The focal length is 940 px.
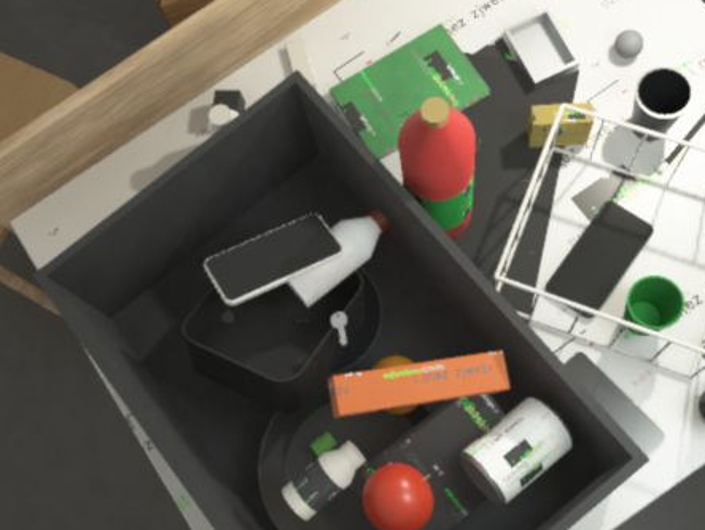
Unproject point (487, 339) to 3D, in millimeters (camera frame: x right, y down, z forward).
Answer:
(175, 97, 1216)

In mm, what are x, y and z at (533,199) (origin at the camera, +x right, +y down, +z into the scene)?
(246, -89, 1282)

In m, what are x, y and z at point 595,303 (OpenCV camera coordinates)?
(0.317, 0.050, 1.230)

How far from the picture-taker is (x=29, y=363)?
225.2cm

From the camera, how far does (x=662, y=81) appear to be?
1.249 meters

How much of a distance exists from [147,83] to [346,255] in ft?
1.306

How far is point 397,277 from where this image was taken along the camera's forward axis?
1276 mm

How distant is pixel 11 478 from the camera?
2.174m

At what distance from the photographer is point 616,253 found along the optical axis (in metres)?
1.246

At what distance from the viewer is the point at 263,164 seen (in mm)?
1248

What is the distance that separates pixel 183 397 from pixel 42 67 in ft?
5.040

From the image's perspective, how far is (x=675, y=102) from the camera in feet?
4.142

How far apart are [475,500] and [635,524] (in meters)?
1.047

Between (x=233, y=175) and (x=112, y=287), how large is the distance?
0.716 feet

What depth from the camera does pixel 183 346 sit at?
1.280m

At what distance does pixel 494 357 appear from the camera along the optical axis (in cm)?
103.9

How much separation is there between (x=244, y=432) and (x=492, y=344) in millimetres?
346
